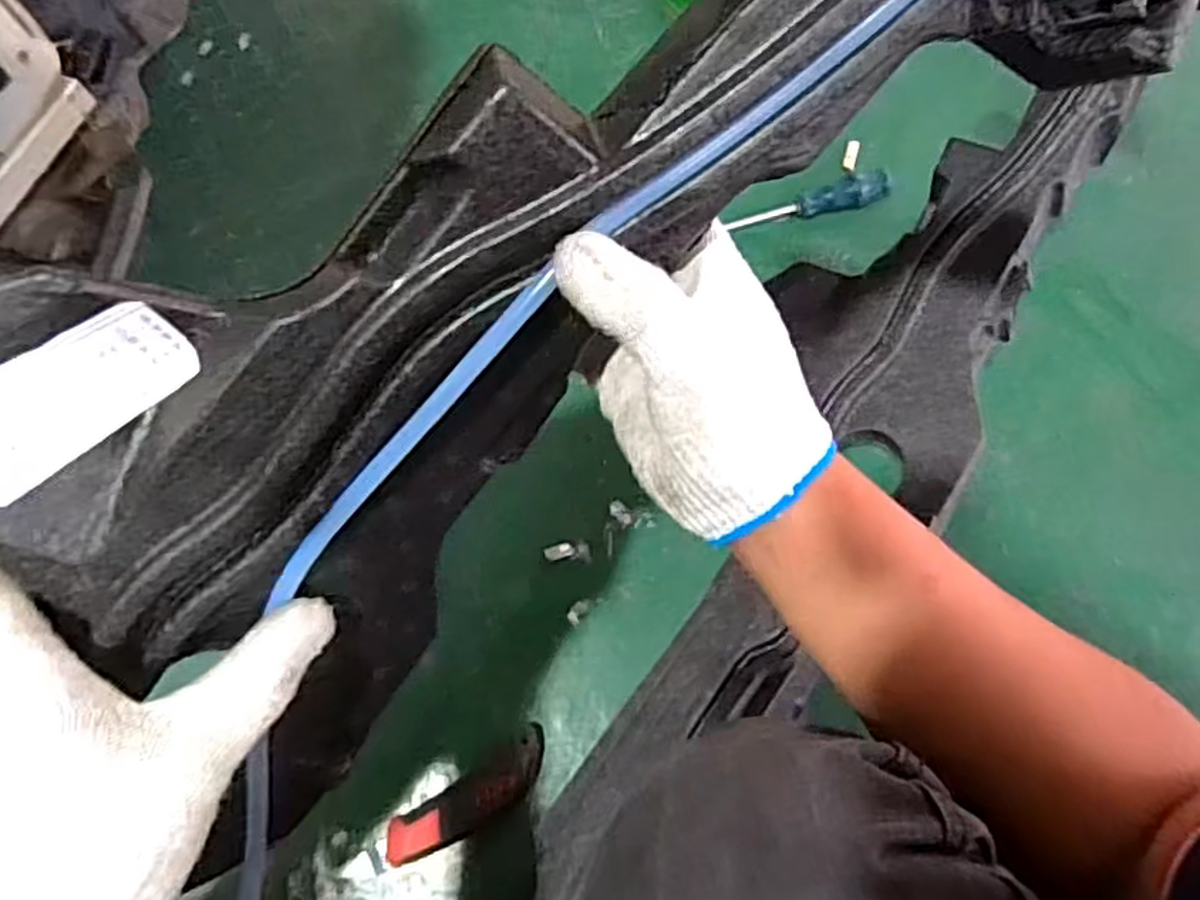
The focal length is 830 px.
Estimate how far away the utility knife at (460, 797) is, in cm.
63.2
